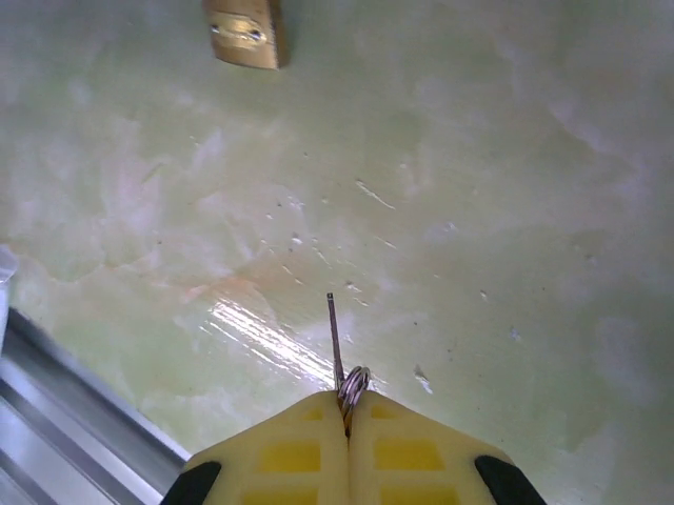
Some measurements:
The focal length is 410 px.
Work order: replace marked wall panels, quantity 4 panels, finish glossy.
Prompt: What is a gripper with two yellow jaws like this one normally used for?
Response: It is used for grasping and holding objects.

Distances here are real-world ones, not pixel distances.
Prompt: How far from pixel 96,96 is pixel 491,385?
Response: 204 millimeters

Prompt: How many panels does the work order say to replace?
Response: 4 panels

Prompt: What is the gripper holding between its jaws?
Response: A small coiled metal piece

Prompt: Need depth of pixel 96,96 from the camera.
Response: 186 millimeters

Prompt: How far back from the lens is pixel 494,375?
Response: 127 millimeters

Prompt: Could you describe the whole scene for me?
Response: A yellow gripper reaches in from the bottom, pinching a small metal piece with a coil and a straight end. Below it is a glossy, marbled surface in pale green and pink with some marks and a bright reflection. A brass-colored object sits near the top, and a silvery metal frame or rail crosses the lower left corner.

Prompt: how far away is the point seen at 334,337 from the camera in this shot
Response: 144 millimeters

